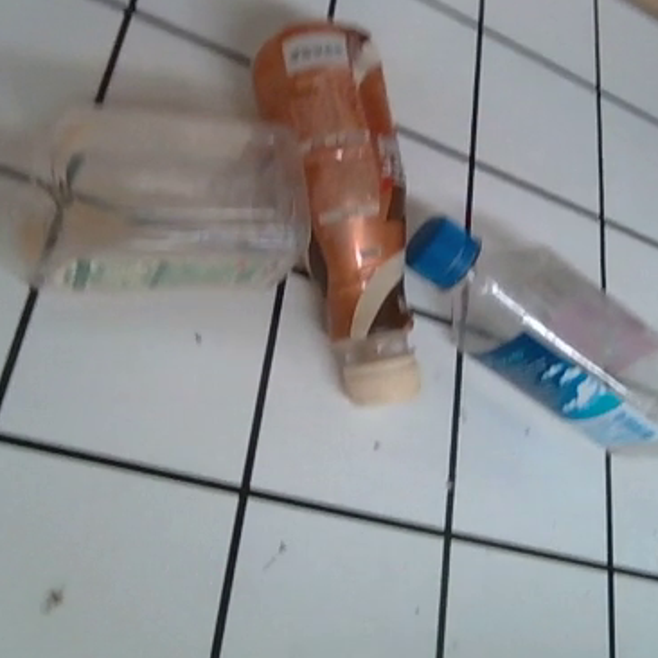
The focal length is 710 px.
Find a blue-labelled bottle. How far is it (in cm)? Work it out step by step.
Pixel: (534, 320)
Opposite edges: (519, 389), (592, 284)
Size in pixels = √((592 − 519)² + (389 − 284)²) = 128 px
Physical size ≈ 6.1 cm
Depth = focal length × physical size / size in pixels = 710 × 6.1 / 128 = 33.8 cm
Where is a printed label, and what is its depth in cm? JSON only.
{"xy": [567, 389], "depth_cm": 32.4}
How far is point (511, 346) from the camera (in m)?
0.32
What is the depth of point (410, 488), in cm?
31.8
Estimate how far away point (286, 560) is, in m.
0.28
